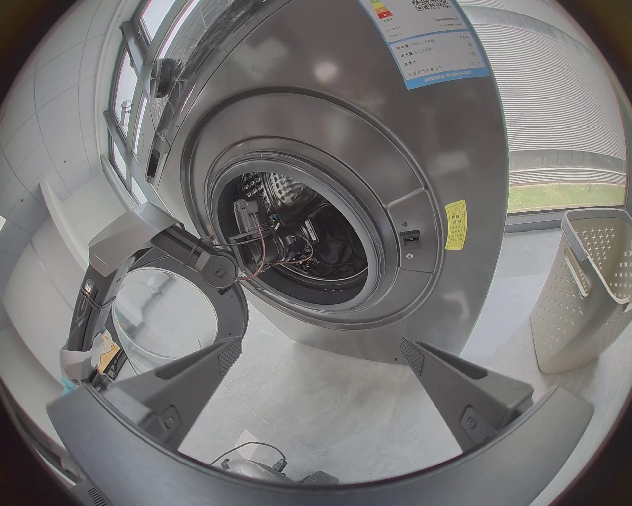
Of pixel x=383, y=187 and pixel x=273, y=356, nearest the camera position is pixel x=383, y=187.
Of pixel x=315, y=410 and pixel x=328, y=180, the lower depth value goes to pixel x=328, y=180.
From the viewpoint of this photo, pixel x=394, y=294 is 237 mm away.
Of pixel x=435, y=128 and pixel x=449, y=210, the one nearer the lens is pixel x=435, y=128.
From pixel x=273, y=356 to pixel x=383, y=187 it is 755 mm.
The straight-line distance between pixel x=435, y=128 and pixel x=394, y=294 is 212 mm.
